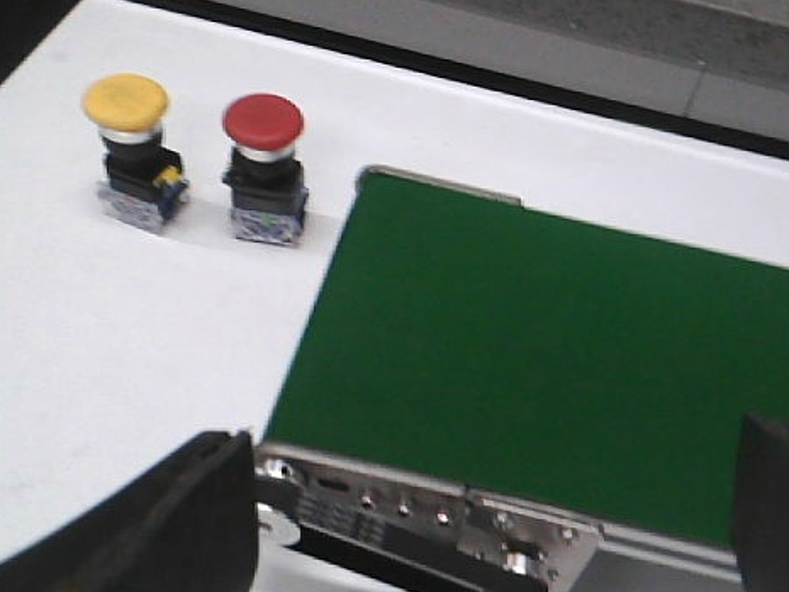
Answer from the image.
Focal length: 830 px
What's the actual width across the red button located at (x=262, y=121)? Tell me briefly.
Maybe 3.6cm.
Where along the depth axis is the yellow button located at (x=126, y=102), counting from the camera? Tell me briefly.
About 40.0cm from the camera.
Find the distance between the red button located at (x=262, y=121) and the yellow button located at (x=126, y=102). Tell me briefly.
roughly 6.3cm
How far away does the red button located at (x=262, y=121) sit from the point where this was shot? Tell me briefly.
Somewhere near 40.7cm.
